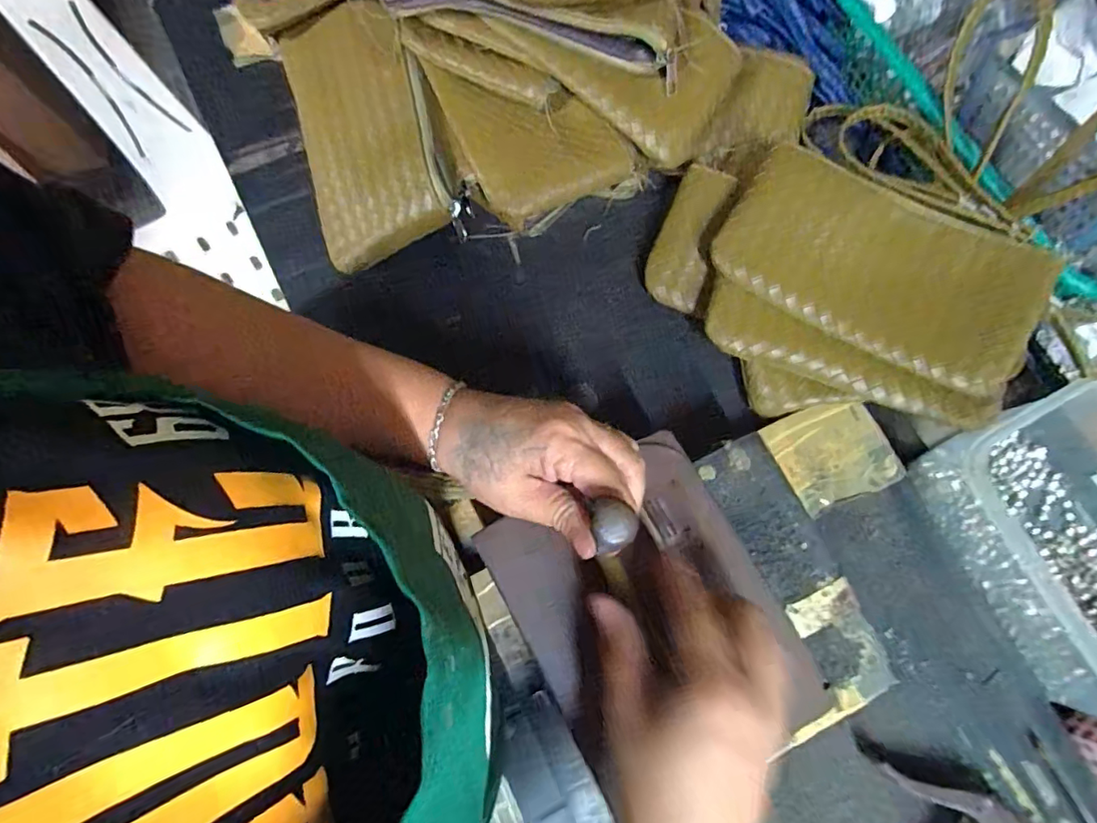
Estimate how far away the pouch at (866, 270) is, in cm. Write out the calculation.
Edge pixels: (733, 206), (1031, 334)
Physical size ≈ 22.1 cm
Apparent size = √((1031 − 733)² + (334 − 206)²) = 324 px
Focal length ≈ 540 px
Depth = focal length × physical size ÷ apparent size = 540 × 22.1 ÷ 324 = 36.8 cm
